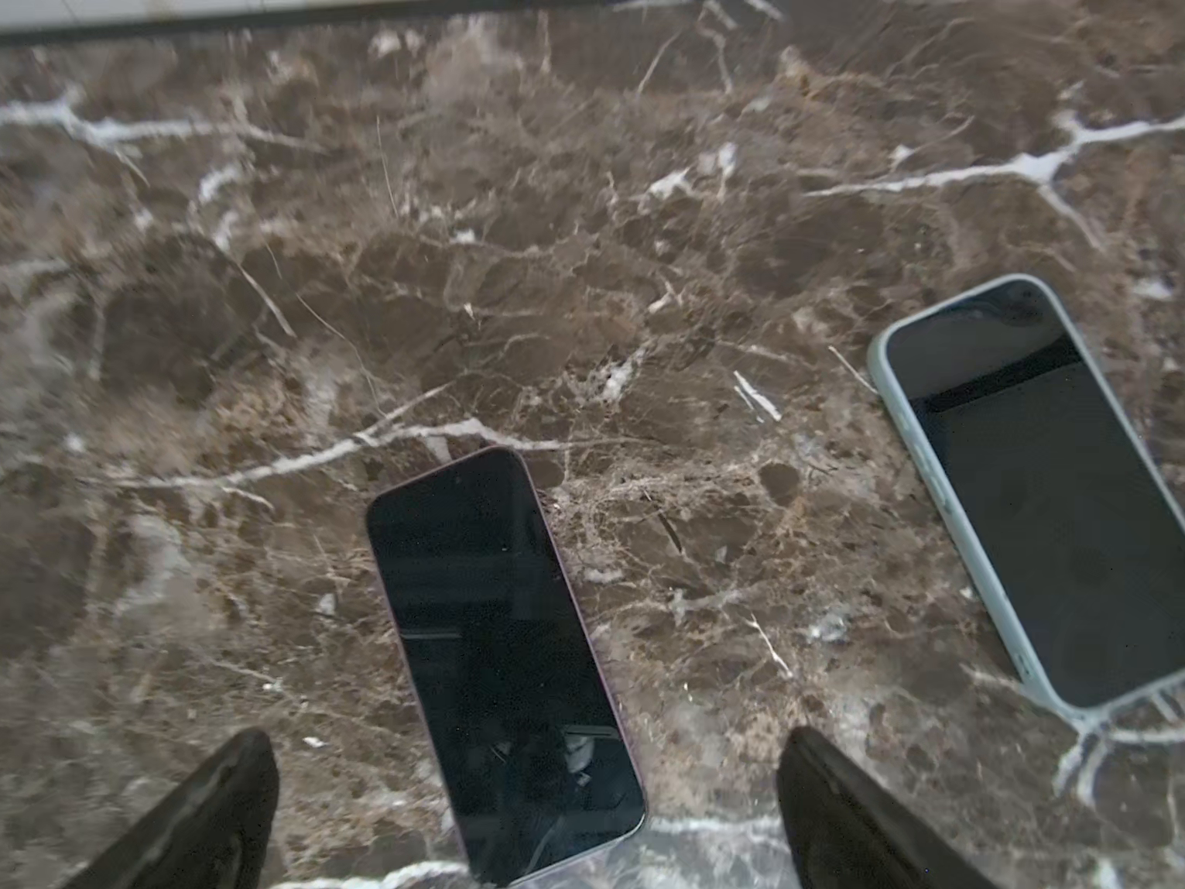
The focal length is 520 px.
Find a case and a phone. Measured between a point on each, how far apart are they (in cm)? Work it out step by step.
Case: at (1038, 688), depth ≈ 19.1 cm
Phone: at (501, 663), depth ≈ 20.7 cm
Gap in the image plane ≈ 19.8 cm
Depth gap = 20.7 - 19.1 = 1.6 cm
Straight-line distance = √(gap in the image plane² + depth gap²) = √(19.8² + 1.6²) = 19.9 cm
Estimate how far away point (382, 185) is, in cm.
24.9
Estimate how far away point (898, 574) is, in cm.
20.7
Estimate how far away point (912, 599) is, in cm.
20.5
